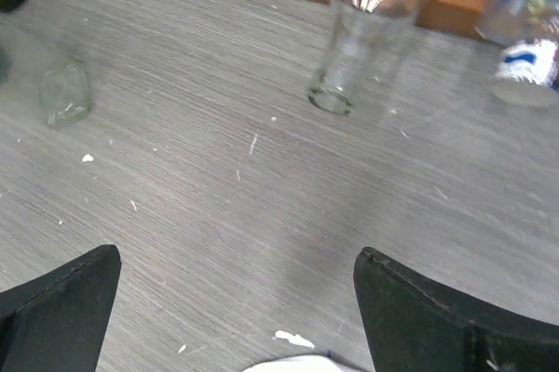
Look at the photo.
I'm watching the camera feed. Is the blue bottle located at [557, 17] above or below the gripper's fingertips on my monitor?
above

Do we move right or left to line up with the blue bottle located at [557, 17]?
right

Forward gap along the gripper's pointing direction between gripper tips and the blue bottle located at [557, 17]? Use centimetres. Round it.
roughly 11 cm

